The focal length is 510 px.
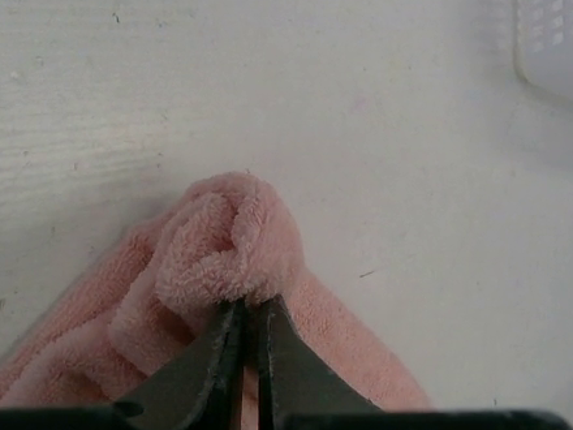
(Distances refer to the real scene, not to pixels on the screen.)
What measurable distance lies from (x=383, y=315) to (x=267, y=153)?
0.342ft

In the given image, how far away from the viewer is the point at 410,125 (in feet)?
0.90

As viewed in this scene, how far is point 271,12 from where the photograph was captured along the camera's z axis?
22.1 centimetres

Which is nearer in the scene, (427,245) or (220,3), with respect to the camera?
(220,3)

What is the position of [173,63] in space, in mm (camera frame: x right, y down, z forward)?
(-43, -58, 193)

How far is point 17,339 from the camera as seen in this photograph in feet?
0.52

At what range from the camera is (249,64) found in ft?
0.70

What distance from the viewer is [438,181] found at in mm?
288

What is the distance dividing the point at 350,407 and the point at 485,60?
0.30 meters

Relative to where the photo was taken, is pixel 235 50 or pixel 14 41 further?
pixel 235 50

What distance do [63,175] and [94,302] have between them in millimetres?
43

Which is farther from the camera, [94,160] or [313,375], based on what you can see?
[94,160]

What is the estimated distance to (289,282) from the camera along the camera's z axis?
14.8 centimetres

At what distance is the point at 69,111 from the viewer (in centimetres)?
16.9

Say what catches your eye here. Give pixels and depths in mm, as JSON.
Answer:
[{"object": "pink towel", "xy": [218, 246], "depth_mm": 148}]

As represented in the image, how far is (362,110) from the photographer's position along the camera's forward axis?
0.829 ft

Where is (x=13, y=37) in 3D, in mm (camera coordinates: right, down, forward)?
(-87, -56, 160)

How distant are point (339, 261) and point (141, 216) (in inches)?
3.87
